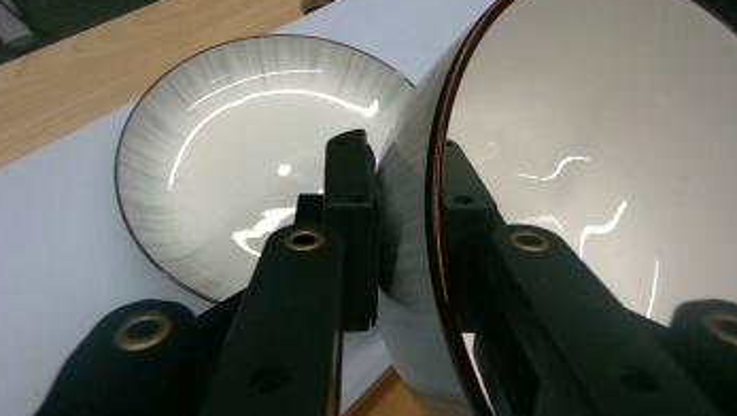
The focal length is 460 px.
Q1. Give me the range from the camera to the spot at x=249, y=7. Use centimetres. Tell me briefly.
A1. The depth is 37.7 cm.

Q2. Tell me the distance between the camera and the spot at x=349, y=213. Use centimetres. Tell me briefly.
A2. About 7.3 cm.

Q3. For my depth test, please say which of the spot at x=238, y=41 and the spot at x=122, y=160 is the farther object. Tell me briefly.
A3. The spot at x=238, y=41 is the farther one.

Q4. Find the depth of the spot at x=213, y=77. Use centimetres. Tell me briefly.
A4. Approximately 28.1 cm.

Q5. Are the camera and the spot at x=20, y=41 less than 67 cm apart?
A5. nope

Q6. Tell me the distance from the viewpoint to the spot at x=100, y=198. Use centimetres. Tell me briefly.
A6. About 25.5 cm from the camera.

